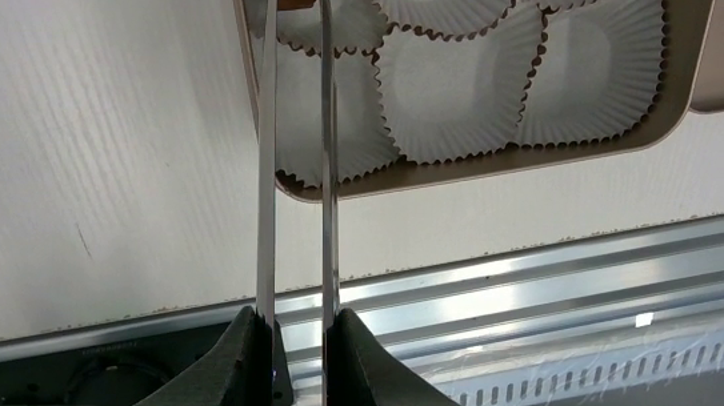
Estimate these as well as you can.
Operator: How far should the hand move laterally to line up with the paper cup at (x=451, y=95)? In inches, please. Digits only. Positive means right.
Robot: 2.9
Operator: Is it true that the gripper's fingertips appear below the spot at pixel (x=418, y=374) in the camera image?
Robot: no
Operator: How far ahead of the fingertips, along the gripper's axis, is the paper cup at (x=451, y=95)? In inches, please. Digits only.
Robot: 5.4
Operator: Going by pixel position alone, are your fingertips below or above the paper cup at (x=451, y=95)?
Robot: below
